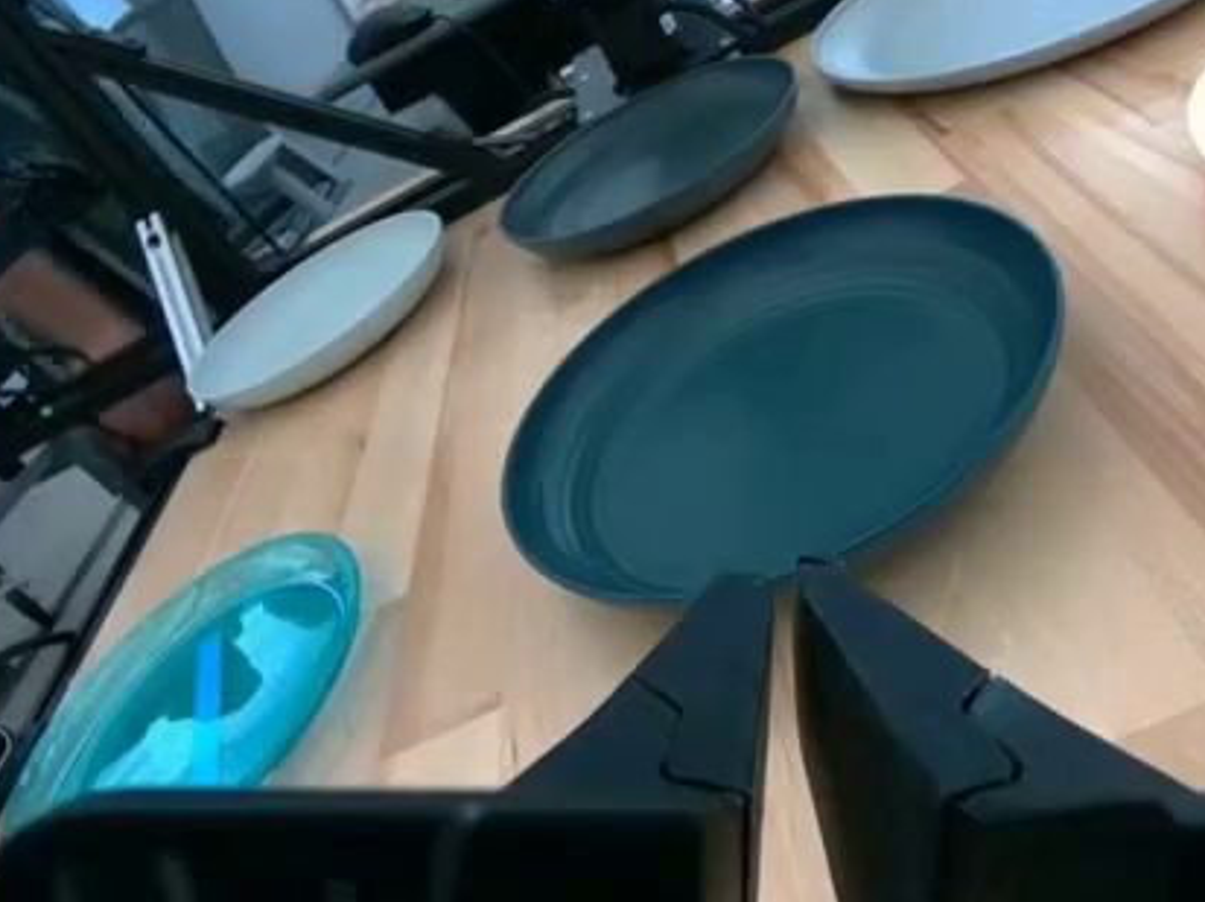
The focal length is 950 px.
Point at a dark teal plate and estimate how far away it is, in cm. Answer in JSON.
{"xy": [806, 383], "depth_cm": 34.8}
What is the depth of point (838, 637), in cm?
8.8
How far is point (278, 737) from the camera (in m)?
0.333
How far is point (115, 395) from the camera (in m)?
0.787
